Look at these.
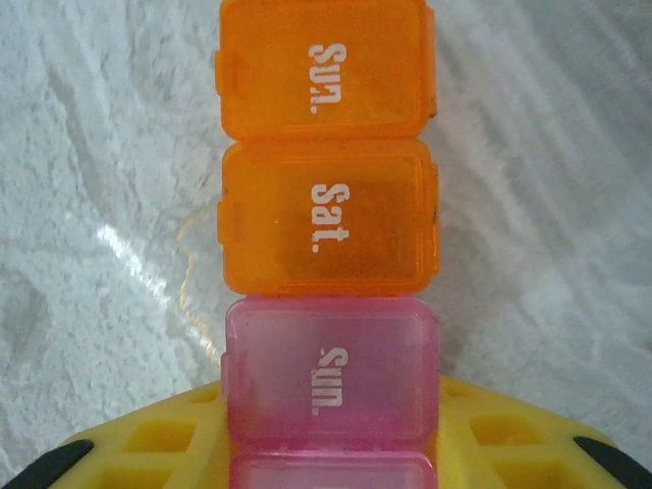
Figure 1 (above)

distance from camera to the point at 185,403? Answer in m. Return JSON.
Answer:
{"answer_m": 0.077}
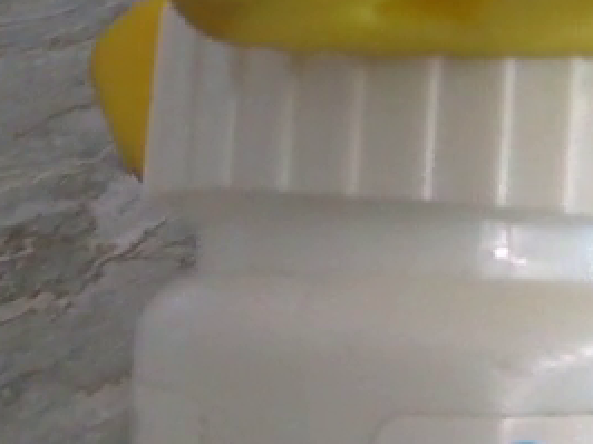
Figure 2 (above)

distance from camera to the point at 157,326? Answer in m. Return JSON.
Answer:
{"answer_m": 0.063}
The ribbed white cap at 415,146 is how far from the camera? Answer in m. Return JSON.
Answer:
{"answer_m": 0.056}
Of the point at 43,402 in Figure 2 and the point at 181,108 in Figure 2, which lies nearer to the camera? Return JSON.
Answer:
{"answer": "point at 181,108 in Figure 2"}
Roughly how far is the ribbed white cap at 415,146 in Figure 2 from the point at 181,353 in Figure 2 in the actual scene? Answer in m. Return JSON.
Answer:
{"answer_m": 0.021}
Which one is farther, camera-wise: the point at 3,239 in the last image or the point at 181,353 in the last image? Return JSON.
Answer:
{"answer": "point at 3,239 in the last image"}
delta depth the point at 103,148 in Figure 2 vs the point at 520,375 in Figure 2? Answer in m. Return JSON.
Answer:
{"answer_m": 0.355}
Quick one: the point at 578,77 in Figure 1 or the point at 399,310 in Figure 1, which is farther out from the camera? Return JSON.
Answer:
{"answer": "point at 578,77 in Figure 1"}
